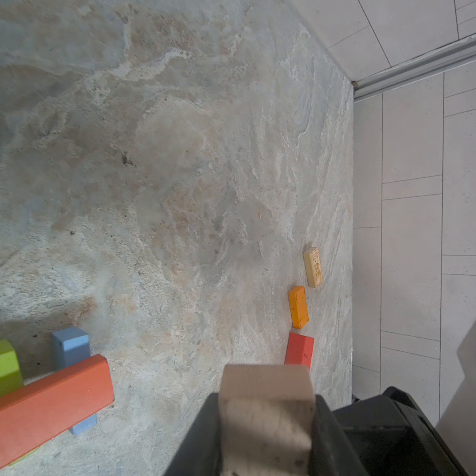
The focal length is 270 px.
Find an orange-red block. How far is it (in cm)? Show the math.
Location: (33, 413)
Endpoints: (33, 382), (58, 434)
Size in pixels = sqrt((58 - 33)^2 + (434 - 382)^2) = 58 px
Physical size: about 3.2 cm
Distance from the camera = focal length * physical size / size in pixels = 270 * 3.2 / 58 = 14.9 cm
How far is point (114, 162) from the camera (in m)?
0.219
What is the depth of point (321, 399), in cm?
8.8
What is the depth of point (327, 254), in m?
0.524
